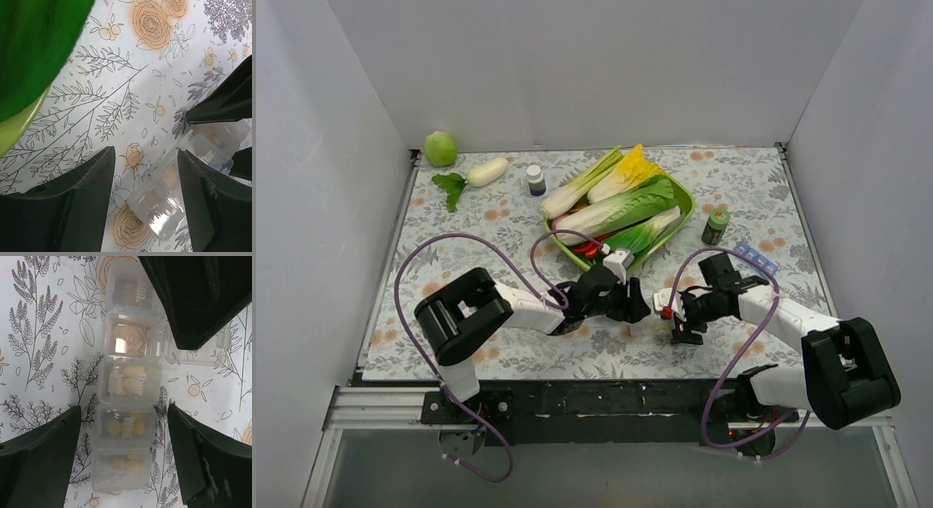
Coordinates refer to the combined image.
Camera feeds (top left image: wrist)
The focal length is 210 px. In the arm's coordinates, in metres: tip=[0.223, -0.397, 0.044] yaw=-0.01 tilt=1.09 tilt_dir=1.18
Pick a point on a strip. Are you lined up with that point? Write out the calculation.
Strip: pixel (160, 207)
Going straight down, the gripper lands at: (130, 152)
Offset right in the picture: about 0.013 m
Offset up in the picture: about -0.041 m
Picture right, in the arm's axes = (cos(yaw), sin(yaw)) = (cos(-0.01), sin(-0.01)) = (1.000, -0.010)
Picture up, in the arm's axes = (-sin(yaw), cos(yaw)) = (0.010, 1.000)
Move = offset right * picture right + offset up * picture up = 0.013 * (1.000, -0.010) + (-0.041) * (0.010, 1.000) = (0.013, -0.041) m
Goal = tip + move = (0.223, -0.397) + (0.013, -0.041) = (0.236, -0.438) m
Length of the move = sqrt(0.013^2 + (-0.041)^2) = 0.043 m
Lined up (within 0.02 m)? 0.043 >= 0.02, so no
